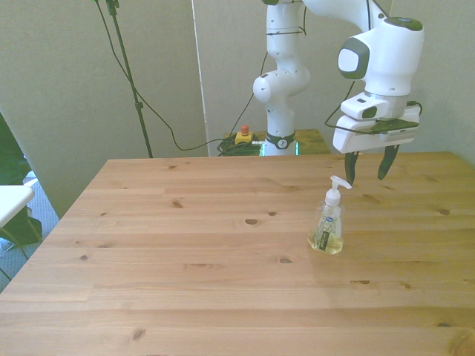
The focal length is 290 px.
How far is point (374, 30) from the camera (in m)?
0.572
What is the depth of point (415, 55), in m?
0.537
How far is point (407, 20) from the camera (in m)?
0.535
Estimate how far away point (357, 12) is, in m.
0.718
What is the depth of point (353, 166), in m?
0.673
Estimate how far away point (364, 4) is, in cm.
70.0
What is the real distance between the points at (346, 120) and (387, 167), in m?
0.189
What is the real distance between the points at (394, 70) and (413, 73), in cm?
4.3
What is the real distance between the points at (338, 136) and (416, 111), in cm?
18.1
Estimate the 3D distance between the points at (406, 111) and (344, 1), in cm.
31.0
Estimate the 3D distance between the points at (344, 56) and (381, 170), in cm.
28.6
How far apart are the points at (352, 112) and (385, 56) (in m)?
0.114
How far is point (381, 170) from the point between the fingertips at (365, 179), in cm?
4.4
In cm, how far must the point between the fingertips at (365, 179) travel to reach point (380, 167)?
4.7
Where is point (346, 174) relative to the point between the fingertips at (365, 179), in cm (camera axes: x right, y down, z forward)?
-5.1, -1.1, -1.3
